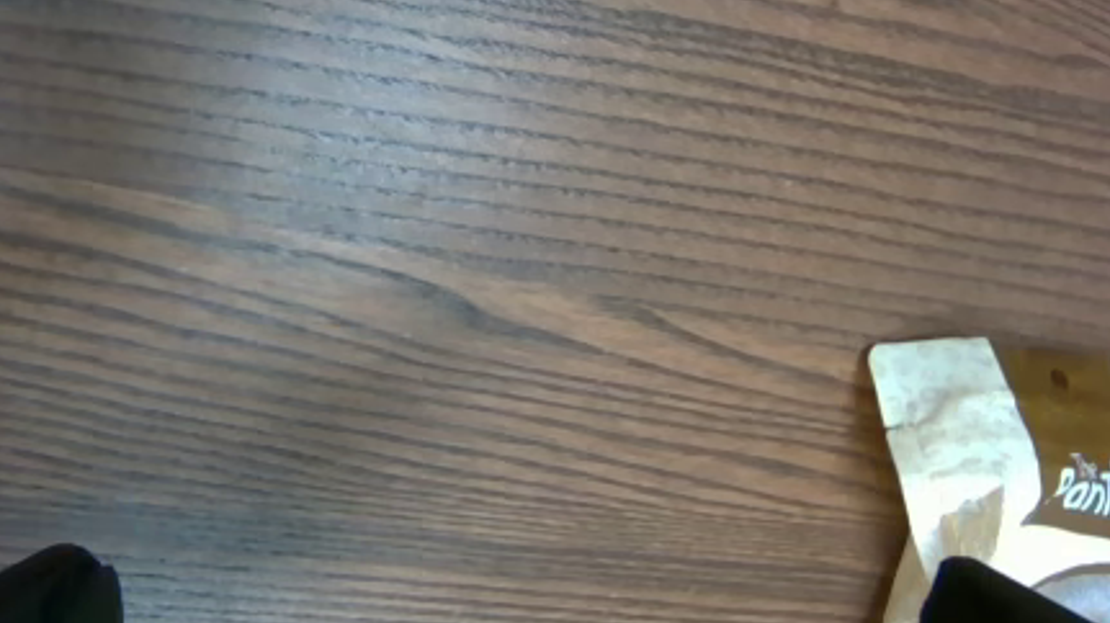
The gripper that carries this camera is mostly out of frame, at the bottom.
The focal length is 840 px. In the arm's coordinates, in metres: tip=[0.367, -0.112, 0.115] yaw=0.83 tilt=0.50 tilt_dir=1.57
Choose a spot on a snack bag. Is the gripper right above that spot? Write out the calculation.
Snack bag: pixel (1028, 428)
Spot straight below the gripper: (319, 374)
Offset right in the image ≈ 0.211 m
Offset up in the image ≈ -0.026 m
Image right, in the arm's axes = (cos(yaw), sin(yaw)) = (cos(0.83), sin(0.83)) = (0.675, 0.738)
Image up, in the arm's axes = (-sin(yaw), cos(yaw)) = (-0.738, 0.675)
Move = offset right · image right + offset up · image up = 0.211 · (0.675, 0.738) + (-0.026) · (-0.738, 0.675) = (0.162, 0.138) m
New position = tip + move = (0.367, -0.112) + (0.162, 0.138) = (0.529, 0.026) m
Length of the move = √(0.162² + 0.138²) = 0.213 m
Lined up (within 0.02 m)? 0.213 ≥ 0.02, so no
